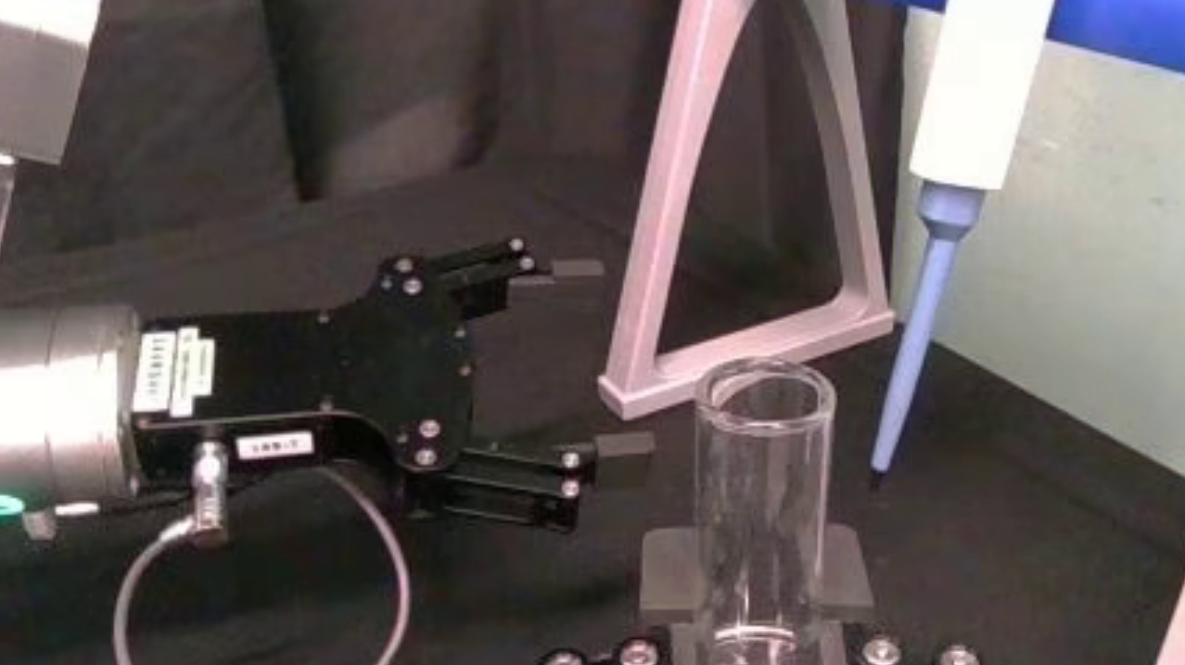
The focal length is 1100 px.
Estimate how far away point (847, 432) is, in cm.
50.6
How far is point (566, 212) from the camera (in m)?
0.73
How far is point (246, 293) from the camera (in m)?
0.64
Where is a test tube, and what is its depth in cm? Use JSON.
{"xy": [763, 407], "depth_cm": 14.7}
